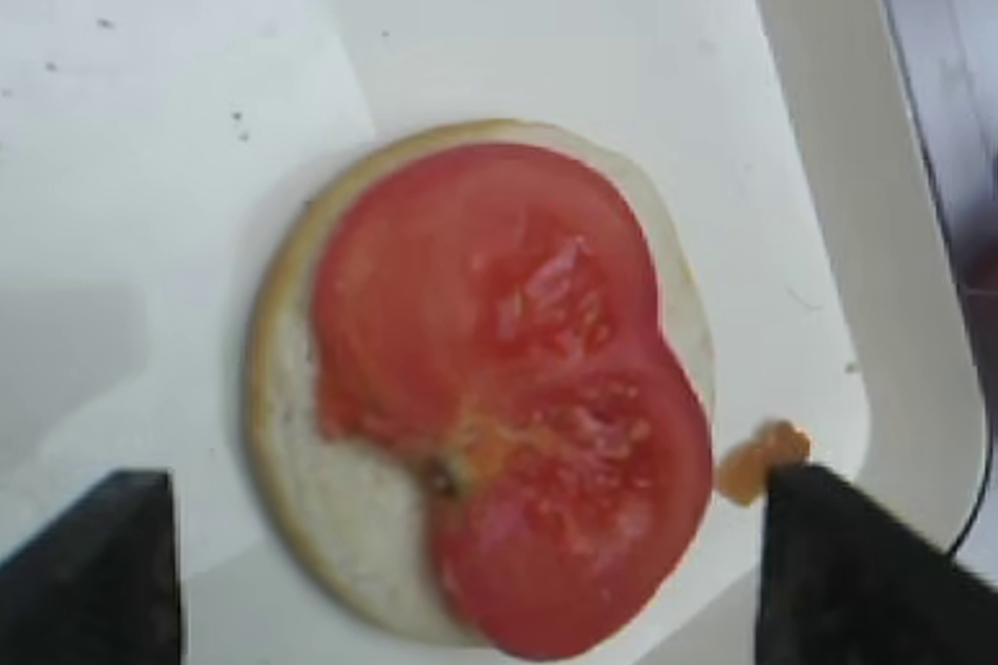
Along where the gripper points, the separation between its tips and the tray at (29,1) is 3.3 inches.
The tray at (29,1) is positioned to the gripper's left.
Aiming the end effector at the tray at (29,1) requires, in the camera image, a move up.
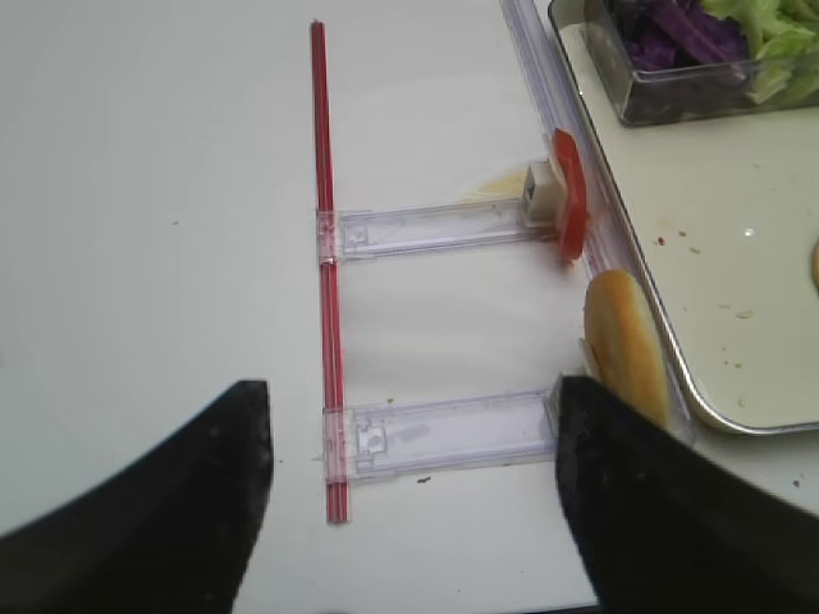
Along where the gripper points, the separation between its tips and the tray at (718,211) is 11.4 inches.
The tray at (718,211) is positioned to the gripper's right.
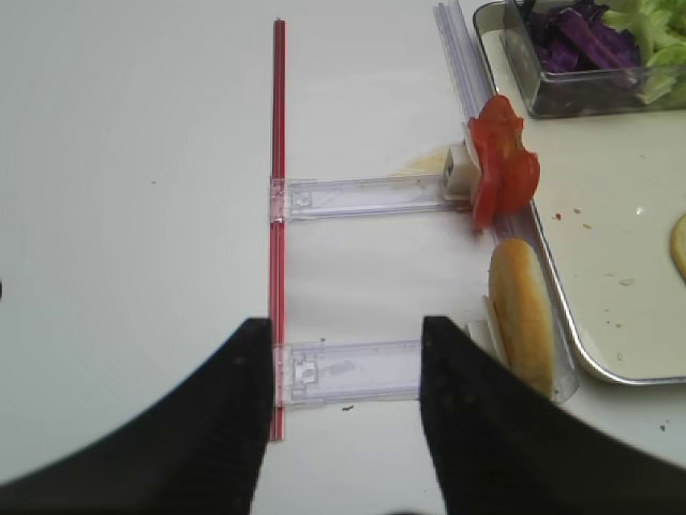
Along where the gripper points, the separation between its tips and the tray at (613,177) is 11.6 inches.
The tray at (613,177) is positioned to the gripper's right.
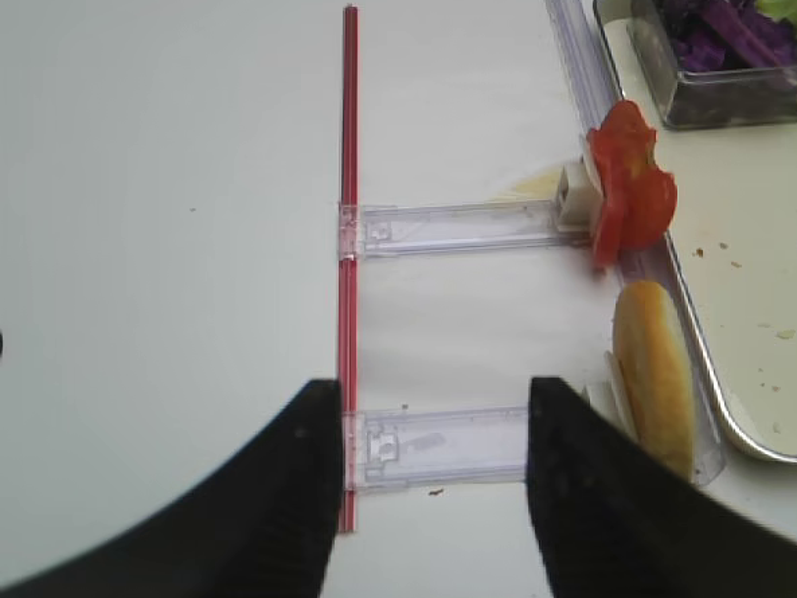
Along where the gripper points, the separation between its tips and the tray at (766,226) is 11.0 inches.
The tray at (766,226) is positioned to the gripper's right.
